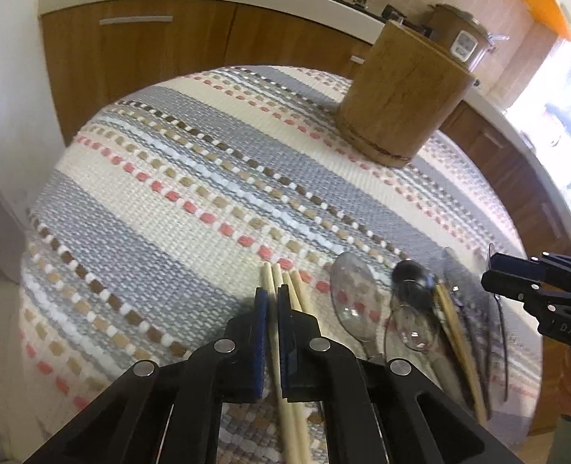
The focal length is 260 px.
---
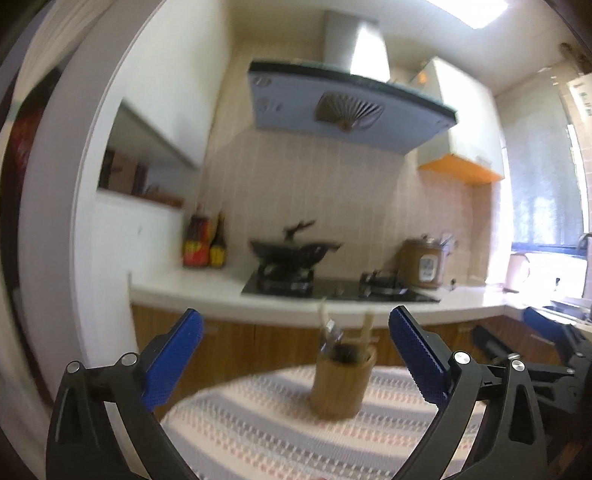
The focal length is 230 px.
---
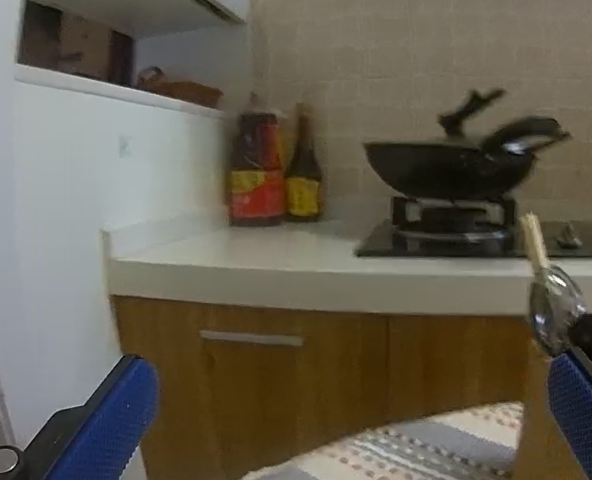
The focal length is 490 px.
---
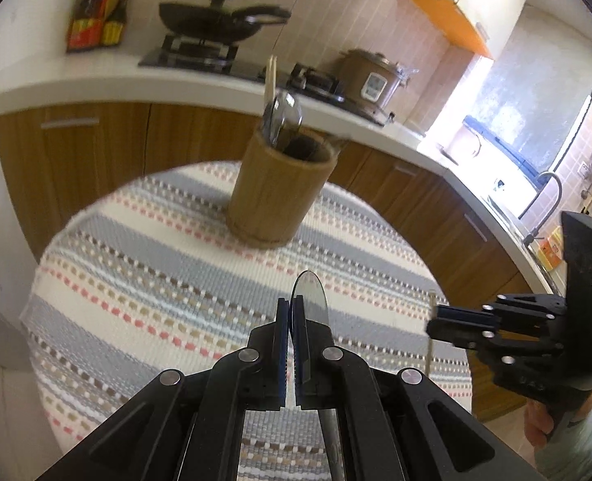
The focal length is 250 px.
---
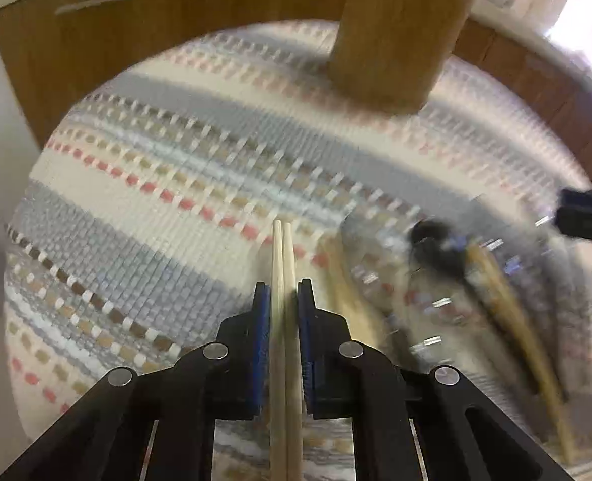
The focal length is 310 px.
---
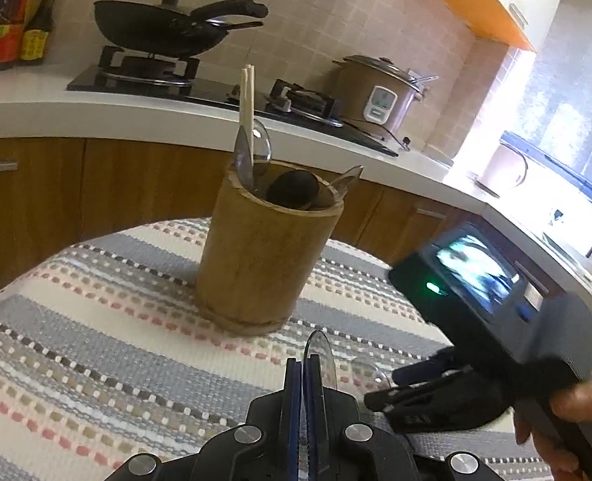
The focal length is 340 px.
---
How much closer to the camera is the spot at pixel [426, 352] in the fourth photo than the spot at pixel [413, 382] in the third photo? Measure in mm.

290 mm

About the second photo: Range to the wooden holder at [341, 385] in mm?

around 298 mm

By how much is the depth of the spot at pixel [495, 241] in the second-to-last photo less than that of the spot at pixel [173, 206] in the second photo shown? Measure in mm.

823 mm

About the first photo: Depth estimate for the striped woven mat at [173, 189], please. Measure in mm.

around 148 mm

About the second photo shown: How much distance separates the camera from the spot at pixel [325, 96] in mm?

around 868 mm

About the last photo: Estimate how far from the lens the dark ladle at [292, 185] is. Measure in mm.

around 236 mm

